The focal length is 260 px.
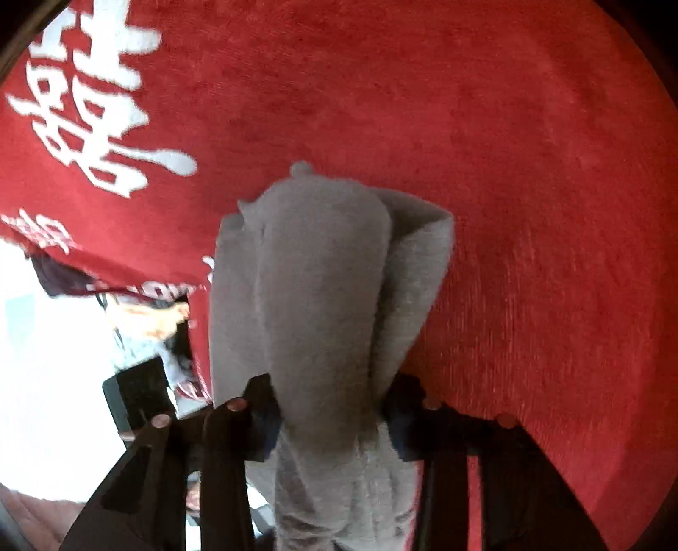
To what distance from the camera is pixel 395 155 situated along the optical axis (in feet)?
0.348

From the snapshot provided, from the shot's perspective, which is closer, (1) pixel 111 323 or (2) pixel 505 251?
(2) pixel 505 251

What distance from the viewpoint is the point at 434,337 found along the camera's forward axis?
105 millimetres

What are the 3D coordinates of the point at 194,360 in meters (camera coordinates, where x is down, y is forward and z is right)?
(0.294, 0.936, -0.569)

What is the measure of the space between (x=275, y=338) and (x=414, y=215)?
7.0 centimetres

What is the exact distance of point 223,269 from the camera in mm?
178

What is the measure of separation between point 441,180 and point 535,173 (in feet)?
0.129

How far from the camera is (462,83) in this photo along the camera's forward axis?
71 mm

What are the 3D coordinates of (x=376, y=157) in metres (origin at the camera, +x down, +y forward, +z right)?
(-0.063, 0.114, 0.021)

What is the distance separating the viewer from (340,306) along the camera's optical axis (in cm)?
8.9

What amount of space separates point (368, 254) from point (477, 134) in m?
0.065

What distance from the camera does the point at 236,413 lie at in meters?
0.075

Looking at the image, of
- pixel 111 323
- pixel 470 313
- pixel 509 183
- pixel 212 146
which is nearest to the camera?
pixel 509 183

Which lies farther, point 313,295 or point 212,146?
point 212,146

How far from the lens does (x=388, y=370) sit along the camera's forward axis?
0.093 m

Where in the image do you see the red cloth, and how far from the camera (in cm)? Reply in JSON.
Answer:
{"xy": [530, 170], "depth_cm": 6.3}

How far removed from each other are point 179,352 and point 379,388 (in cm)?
112.2

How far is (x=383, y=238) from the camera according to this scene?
3.52 inches
